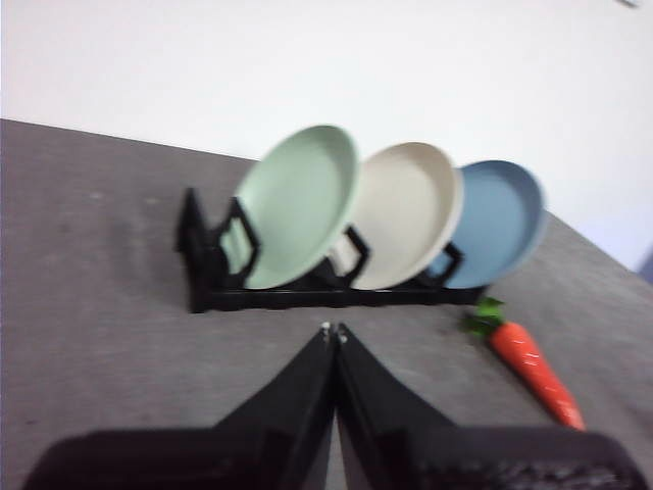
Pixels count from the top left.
Right or left: which way to slide the gripper toward the rack @ (216, 288)? -> Left
Tool tip moves 5 inches along its heading. Still short of the rack @ (216, 288) afterwards? True or false? -> True
